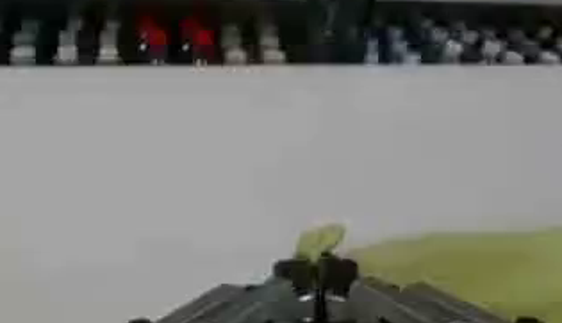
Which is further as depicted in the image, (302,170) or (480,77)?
(480,77)

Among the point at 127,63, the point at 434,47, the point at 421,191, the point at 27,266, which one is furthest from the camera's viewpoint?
the point at 434,47

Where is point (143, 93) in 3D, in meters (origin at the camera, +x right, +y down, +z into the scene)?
(-0.102, -0.051, 0.435)

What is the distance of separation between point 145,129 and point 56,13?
83.2cm

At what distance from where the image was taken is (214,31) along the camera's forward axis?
1.133m

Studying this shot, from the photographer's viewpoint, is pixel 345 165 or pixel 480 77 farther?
pixel 480 77

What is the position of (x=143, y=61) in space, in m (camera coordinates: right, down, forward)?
(-0.238, -0.174, 1.011)

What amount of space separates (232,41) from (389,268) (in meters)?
0.839

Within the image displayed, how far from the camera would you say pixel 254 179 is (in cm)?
36.0

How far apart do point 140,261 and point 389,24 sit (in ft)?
3.461

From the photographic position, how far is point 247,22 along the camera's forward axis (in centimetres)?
117.0

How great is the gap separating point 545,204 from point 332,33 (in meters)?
0.621

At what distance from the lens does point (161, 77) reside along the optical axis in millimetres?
459

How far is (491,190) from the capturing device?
376 millimetres

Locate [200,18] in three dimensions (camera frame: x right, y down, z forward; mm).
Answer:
(-155, -276, 1120)

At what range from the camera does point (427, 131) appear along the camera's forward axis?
43.2 centimetres

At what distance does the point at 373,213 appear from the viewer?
34.5 cm

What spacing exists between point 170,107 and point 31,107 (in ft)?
0.310

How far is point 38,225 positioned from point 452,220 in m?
0.229

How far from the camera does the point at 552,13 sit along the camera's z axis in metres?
1.314

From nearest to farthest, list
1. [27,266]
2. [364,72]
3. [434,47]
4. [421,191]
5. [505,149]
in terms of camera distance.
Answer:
[27,266]
[421,191]
[505,149]
[364,72]
[434,47]

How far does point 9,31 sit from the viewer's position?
104.9 centimetres

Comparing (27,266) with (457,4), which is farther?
(457,4)
